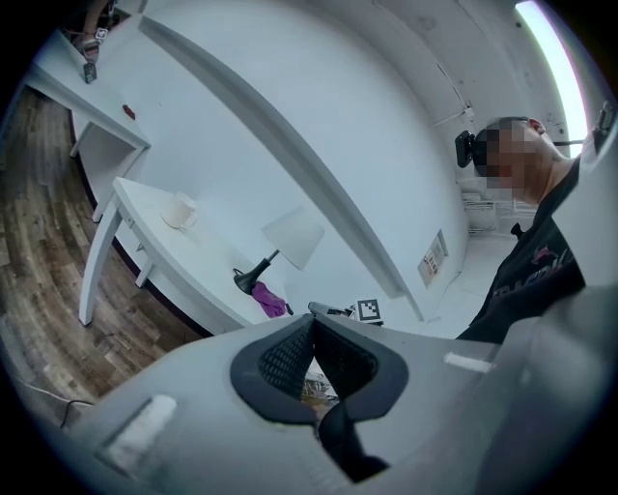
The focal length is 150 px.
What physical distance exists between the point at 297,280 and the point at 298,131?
94.5cm

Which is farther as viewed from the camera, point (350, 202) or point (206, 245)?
point (350, 202)

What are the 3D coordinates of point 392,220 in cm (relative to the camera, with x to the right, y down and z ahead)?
(60.4, -16.7, 100.8)

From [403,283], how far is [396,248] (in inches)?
15.16

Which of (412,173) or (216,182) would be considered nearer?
(216,182)

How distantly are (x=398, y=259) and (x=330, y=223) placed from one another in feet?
2.055

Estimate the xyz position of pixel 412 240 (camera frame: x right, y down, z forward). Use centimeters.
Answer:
(86.8, -2.6, 111.3)

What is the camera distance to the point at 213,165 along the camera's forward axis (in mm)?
740

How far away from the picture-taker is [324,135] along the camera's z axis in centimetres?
77.7

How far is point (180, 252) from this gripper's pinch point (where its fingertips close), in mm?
415

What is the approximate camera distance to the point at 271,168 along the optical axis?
0.846 meters

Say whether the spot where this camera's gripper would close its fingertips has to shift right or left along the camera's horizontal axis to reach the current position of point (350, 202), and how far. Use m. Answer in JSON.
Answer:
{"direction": "right", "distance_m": 0.242}

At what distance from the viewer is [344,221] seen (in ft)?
3.398

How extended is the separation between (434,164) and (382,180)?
857mm

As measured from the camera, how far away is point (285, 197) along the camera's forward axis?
897mm

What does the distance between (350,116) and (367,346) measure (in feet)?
3.998

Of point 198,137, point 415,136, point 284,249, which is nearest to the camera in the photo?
point 284,249

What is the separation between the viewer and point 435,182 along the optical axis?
116.2cm

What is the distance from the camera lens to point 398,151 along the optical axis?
0.970 meters

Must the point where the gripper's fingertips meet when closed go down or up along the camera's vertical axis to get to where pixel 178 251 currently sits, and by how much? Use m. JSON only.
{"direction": "up", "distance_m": 0.031}

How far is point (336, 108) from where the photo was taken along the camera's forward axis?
30.45 inches

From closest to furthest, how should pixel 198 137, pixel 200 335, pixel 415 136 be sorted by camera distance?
pixel 198 137, pixel 200 335, pixel 415 136

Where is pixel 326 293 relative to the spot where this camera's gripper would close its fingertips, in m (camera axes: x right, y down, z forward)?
(0.109, 0.329, 0.971)

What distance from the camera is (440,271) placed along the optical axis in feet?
4.527

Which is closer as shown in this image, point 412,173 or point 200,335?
point 200,335

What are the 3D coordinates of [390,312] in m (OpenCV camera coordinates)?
(0.792, 0.698, 1.287)

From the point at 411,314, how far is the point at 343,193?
1.562m
